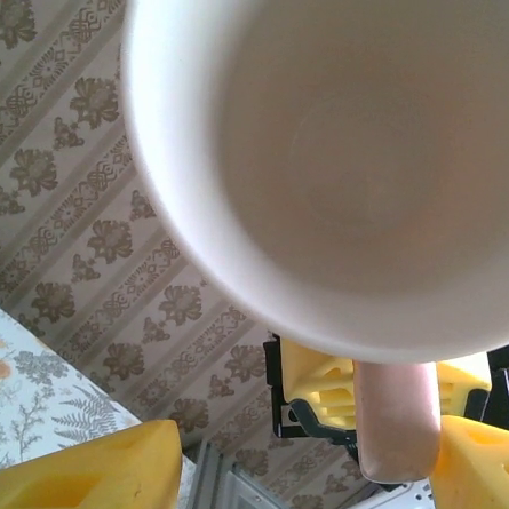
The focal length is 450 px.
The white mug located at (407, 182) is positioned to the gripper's right.
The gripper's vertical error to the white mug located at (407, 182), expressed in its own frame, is 4 cm up.
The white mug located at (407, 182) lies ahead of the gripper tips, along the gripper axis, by 4 cm.
